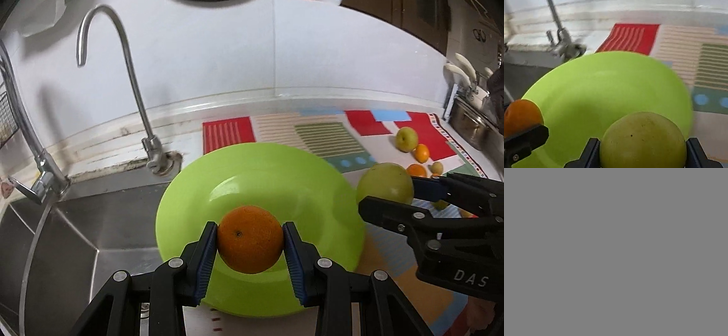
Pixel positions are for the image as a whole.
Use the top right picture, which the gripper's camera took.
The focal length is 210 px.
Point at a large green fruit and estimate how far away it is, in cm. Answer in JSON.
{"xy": [643, 153], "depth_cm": 9.3}
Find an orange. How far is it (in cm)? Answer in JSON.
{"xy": [521, 116], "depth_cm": 15.2}
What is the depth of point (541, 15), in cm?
45.8
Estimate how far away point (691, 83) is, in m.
0.27
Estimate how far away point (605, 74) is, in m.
0.29
